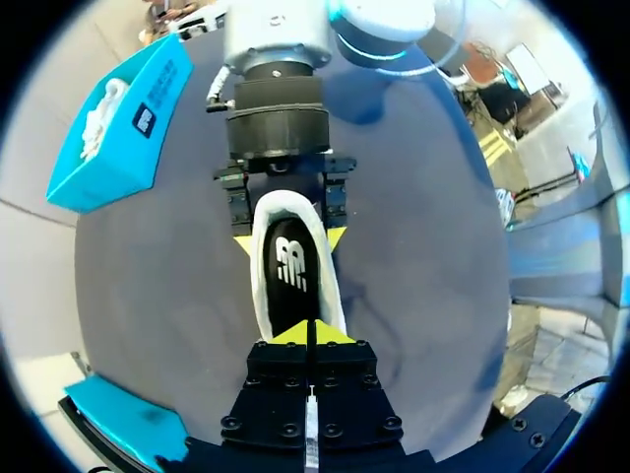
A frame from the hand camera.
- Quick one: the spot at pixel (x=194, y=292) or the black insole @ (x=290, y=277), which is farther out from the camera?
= spot at pixel (x=194, y=292)
